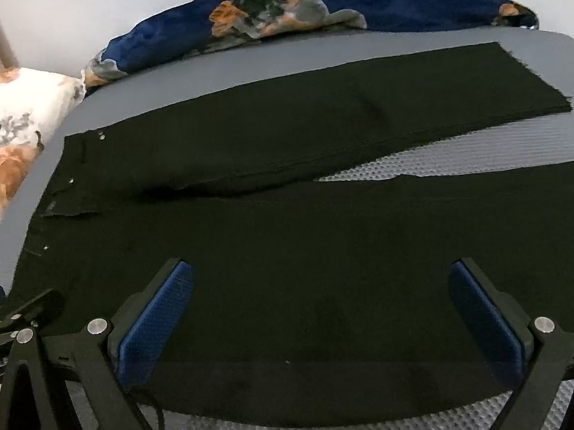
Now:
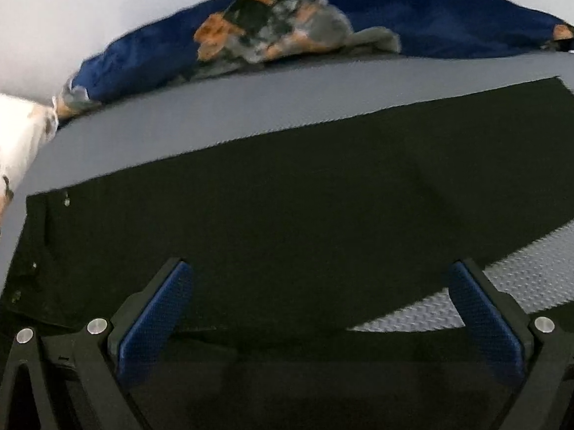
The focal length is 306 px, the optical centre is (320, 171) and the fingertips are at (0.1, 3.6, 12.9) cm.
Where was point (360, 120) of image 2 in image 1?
[331, 70]
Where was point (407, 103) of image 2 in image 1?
[366, 59]
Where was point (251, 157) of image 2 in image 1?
[250, 95]
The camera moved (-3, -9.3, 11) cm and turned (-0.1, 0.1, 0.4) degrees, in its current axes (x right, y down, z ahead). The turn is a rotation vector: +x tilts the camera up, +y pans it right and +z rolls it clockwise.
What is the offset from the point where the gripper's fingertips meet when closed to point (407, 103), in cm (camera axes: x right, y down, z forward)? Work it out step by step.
In image 1: (366, 59)
Lens distortion: too large to triangulate
Estimated depth ≈ 32.6 cm
Right of the camera ≈ 9.7 cm
Down from the camera ≈ -7.6 cm
From the fingertips = (right, down, depth) - fingertips = (9.7, -7.6, 32.6) - (0.1, 3.6, 12.9) = (9.6, -11.2, 19.7) cm
Between the fingers? no
